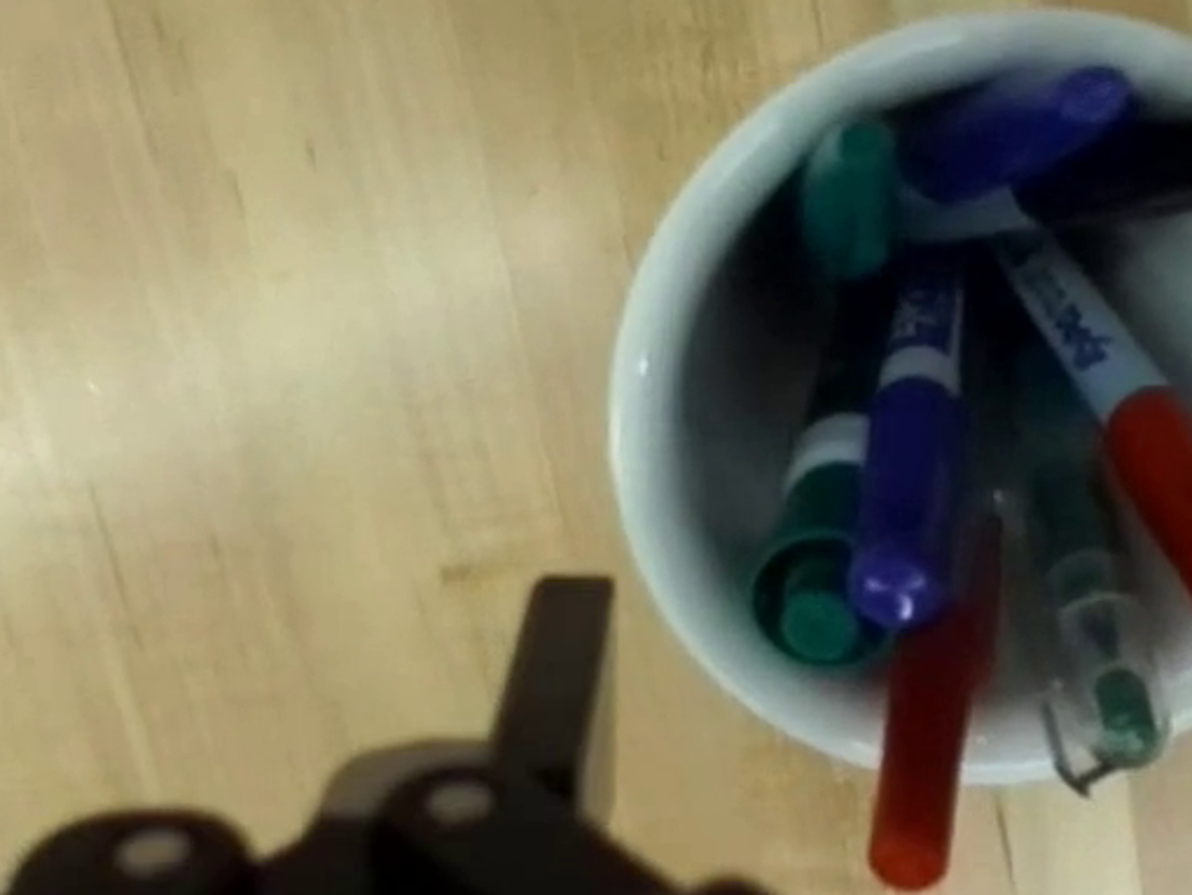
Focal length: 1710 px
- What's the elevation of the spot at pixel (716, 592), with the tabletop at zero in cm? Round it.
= 12
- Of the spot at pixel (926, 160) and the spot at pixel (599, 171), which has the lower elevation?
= spot at pixel (599, 171)
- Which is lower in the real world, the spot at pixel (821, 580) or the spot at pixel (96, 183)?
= spot at pixel (96, 183)
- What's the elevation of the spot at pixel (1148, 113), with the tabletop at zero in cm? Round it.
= 13
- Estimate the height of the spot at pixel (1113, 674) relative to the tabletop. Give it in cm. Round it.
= 14
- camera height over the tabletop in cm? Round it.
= 32
